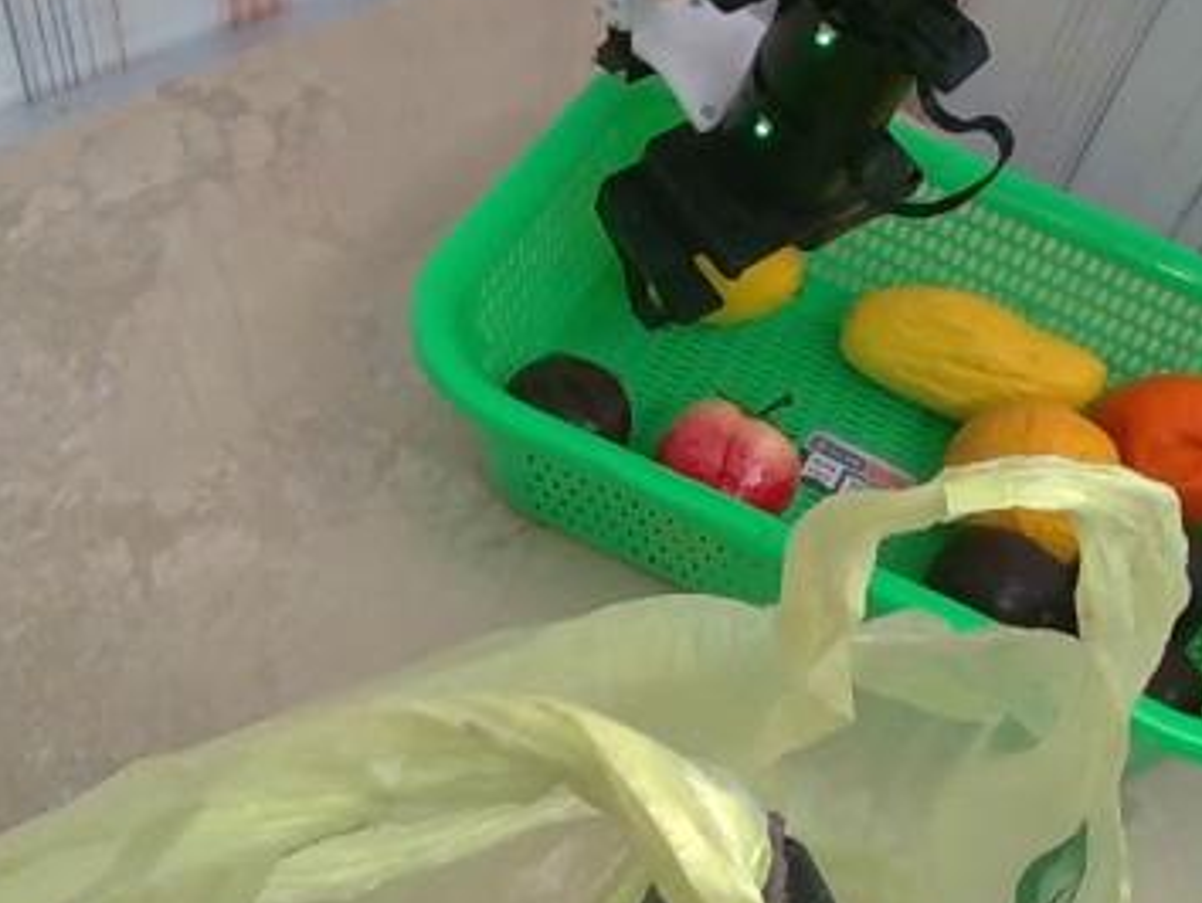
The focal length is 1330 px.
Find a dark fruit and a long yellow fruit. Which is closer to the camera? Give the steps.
Dark fruit: pixel (558, 385), depth ~ 53.7 cm
Long yellow fruit: pixel (966, 354), depth ~ 60.9 cm
Compare the depths: 53.7 < 60.9
Closer: dark fruit
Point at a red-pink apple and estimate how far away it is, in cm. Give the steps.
Pixel: (721, 446)
Edge pixels: (676, 425), (797, 479)
Size in pixels = sqrt((797 - 676)**2 + (479 - 425)**2) = 133 px
True size ~ 5.4 cm
Depth = focal length * true size / size in pixels = 1330 * 5.4 / 133 = 54.0 cm
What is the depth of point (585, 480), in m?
0.491
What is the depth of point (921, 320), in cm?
61.3
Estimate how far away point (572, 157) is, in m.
0.577
